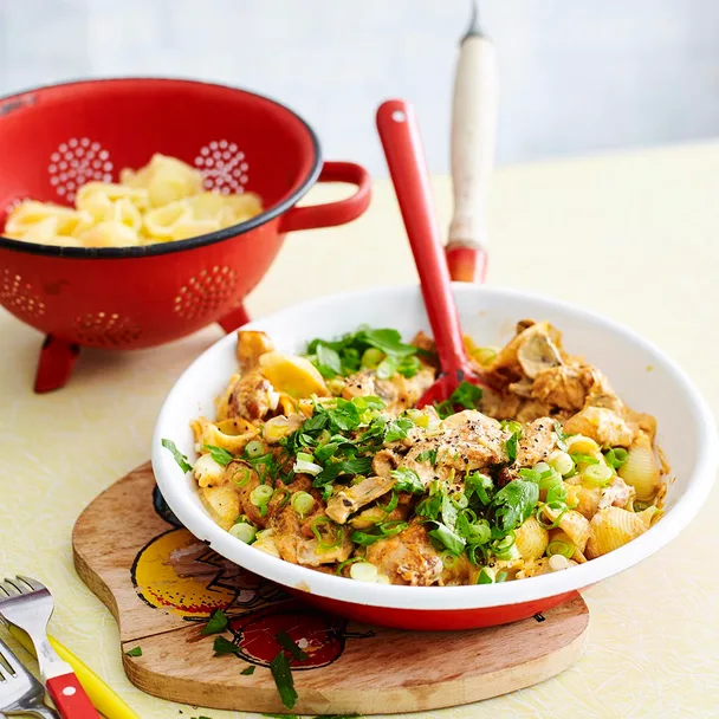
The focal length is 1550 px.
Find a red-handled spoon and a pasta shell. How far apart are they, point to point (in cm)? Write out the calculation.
Red-handled spoon: pixel (425, 246), depth ≈ 78.1 cm
Pasta shell: pixel (292, 375), depth ≈ 73.3 cm
Offset in the image plane ≈ 9.2 cm
Depth offset = 78.1 - 73.3 = 4.8 cm
Total distance = sqrt(offset in the image plane^2 + depth offset^2) = sqrt(9.2^2 + 4.8^2) = 10.4 cm
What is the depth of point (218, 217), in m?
0.830
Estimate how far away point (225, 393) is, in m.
0.751
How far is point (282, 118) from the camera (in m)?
0.860
